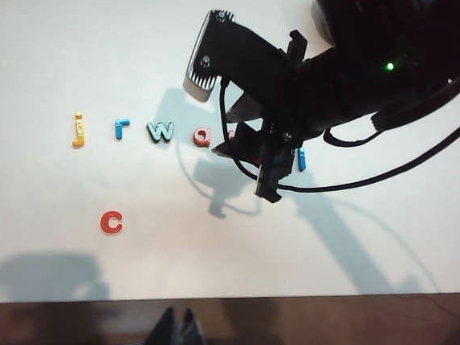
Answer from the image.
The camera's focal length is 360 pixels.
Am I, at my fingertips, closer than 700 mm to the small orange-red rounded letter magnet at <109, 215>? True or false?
True.
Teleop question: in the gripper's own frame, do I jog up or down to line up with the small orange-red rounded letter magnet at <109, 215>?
Down.
